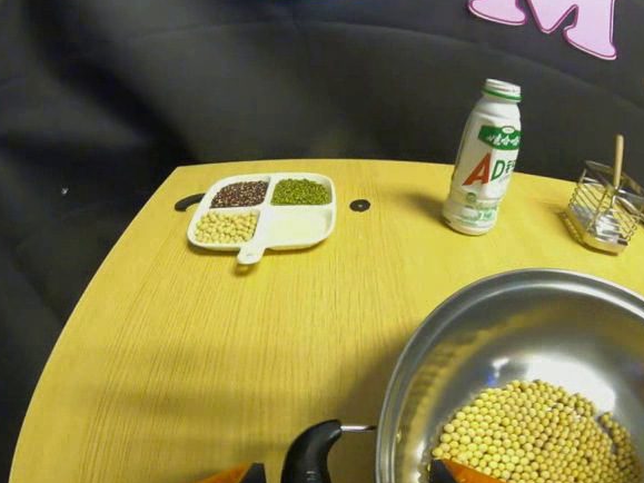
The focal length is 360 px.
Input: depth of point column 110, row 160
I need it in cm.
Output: 55.4 centimetres
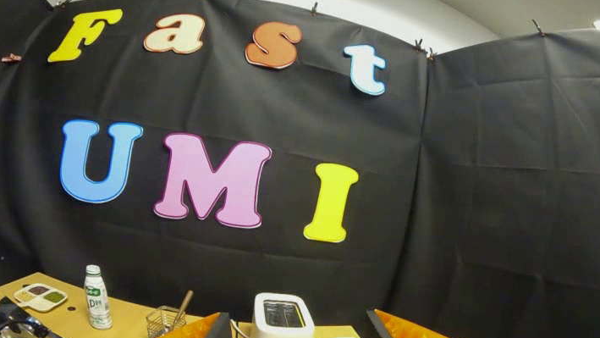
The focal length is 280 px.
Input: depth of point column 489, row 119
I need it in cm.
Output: 88.9 centimetres
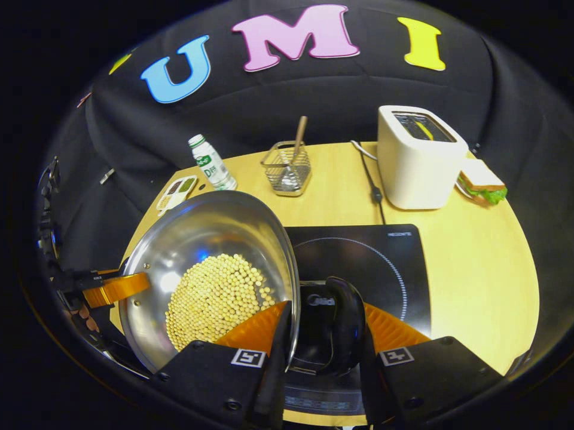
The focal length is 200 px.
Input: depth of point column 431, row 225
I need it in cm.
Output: 28.2 centimetres
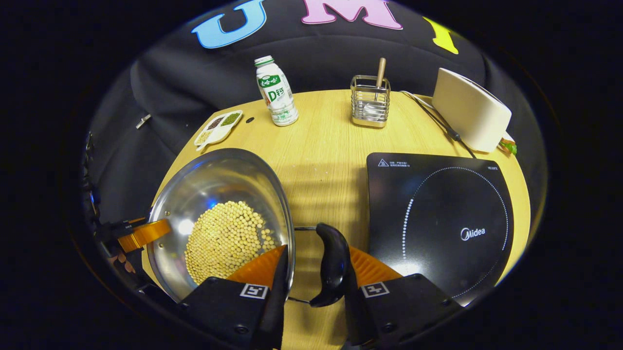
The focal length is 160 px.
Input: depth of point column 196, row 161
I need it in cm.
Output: 20.0 centimetres
